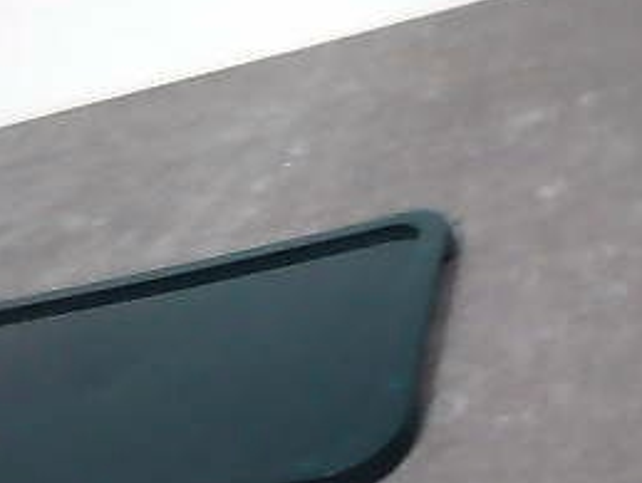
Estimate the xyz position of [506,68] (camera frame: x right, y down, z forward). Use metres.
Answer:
(0.098, -0.092, 0.592)

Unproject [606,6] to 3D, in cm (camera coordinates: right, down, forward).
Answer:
(15.8, -13.2, 62.0)

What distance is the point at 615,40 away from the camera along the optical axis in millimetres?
574

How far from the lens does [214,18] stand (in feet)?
2.445

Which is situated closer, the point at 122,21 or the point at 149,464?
the point at 149,464

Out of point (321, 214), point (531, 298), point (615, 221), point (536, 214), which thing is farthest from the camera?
point (321, 214)

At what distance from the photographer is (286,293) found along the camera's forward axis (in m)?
0.452

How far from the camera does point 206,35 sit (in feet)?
2.467

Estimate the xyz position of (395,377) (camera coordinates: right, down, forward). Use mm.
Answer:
(24, 45, 369)

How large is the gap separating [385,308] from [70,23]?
0.428m

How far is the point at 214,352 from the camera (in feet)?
1.411

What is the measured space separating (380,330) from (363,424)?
0.181 ft

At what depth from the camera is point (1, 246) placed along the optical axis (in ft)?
2.034

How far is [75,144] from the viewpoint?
0.729m

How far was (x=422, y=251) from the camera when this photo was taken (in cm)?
43.6

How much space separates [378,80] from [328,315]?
25.4cm

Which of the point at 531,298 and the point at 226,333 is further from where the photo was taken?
the point at 226,333

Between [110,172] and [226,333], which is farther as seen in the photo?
[110,172]

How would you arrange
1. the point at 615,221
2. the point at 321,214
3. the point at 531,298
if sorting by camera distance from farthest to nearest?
1. the point at 321,214
2. the point at 615,221
3. the point at 531,298

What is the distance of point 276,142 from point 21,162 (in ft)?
0.656

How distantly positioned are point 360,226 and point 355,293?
49 millimetres

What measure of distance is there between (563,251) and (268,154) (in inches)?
8.99

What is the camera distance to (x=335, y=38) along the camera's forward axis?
73.7 cm
